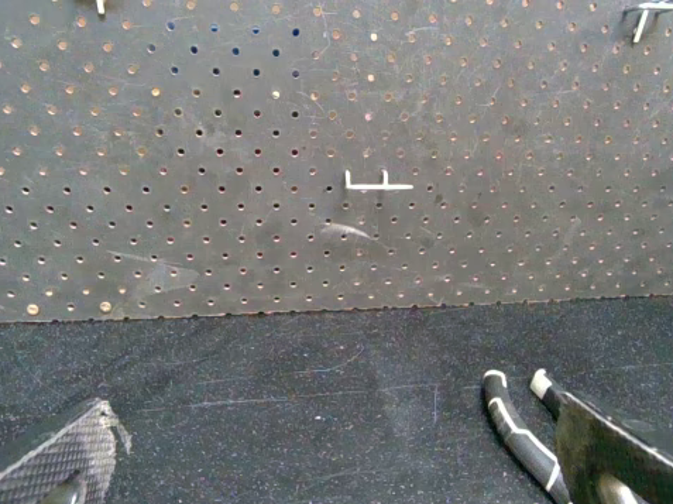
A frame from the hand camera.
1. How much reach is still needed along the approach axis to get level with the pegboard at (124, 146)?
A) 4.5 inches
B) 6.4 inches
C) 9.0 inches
C) 9.0 inches
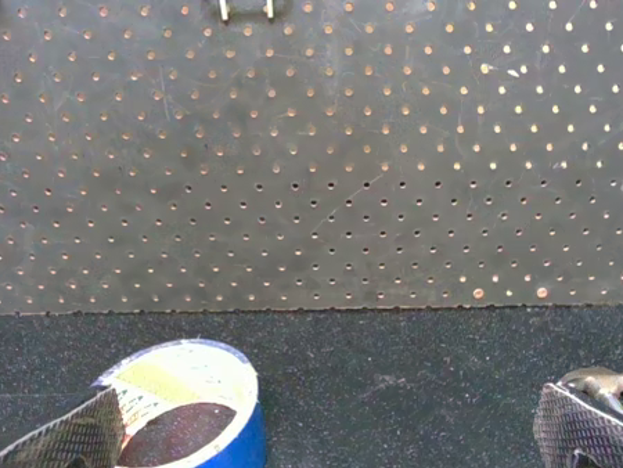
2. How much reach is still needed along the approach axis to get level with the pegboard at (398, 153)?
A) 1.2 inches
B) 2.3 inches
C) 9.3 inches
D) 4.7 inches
C) 9.3 inches
